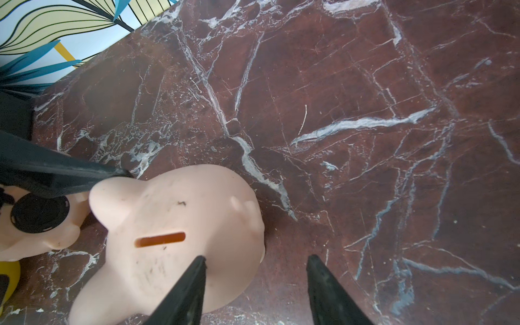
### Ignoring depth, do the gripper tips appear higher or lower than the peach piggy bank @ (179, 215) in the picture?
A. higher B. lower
B.

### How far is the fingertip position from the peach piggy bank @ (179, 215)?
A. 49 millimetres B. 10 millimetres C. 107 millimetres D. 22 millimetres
A.

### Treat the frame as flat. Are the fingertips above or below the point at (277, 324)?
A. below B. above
B.

